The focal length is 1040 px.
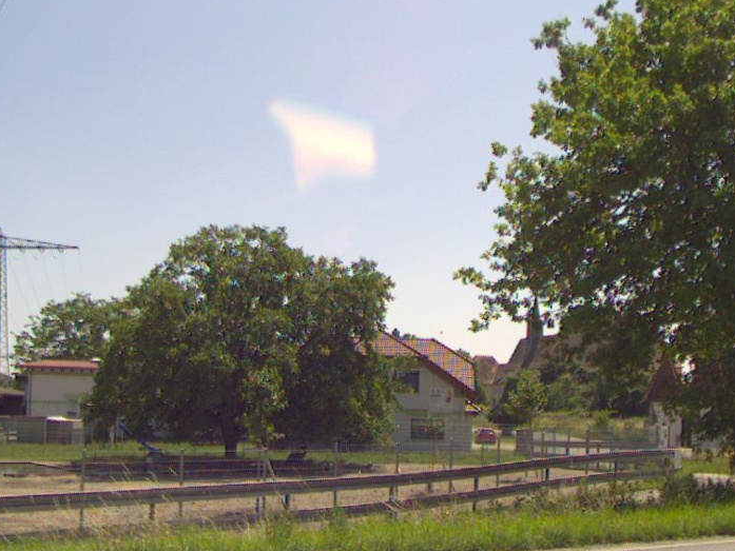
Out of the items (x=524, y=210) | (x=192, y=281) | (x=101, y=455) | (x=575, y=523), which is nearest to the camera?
(x=575, y=523)

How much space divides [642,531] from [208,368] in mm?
32030

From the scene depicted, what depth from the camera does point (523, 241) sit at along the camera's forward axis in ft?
87.6

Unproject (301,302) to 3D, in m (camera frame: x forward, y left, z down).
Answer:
(47.77, 3.08, 1.20)

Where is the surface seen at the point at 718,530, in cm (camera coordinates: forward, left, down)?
(1388, -463, 326)

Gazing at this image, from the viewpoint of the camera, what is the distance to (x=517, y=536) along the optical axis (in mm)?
11943

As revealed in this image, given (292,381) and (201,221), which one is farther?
(201,221)

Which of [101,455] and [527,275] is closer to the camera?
[527,275]

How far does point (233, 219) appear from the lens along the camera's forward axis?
4974 cm

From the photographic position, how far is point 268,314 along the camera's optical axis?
146 ft

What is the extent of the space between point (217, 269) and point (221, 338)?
4820 millimetres

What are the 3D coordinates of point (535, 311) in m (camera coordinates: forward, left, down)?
(26.70, -4.19, 0.89)

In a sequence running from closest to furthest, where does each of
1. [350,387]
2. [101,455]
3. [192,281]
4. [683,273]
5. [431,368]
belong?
[683,273] < [350,387] < [101,455] < [192,281] < [431,368]

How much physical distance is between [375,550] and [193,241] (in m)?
39.3

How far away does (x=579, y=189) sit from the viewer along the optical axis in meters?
25.7

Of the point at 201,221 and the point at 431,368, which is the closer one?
the point at 201,221

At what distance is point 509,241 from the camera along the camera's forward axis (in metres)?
25.9

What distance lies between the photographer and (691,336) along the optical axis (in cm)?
2531

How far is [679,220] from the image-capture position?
2358 centimetres

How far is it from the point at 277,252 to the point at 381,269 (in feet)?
17.1

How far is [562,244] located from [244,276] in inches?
975

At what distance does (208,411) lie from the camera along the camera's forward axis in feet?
151

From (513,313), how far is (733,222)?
6.34 meters
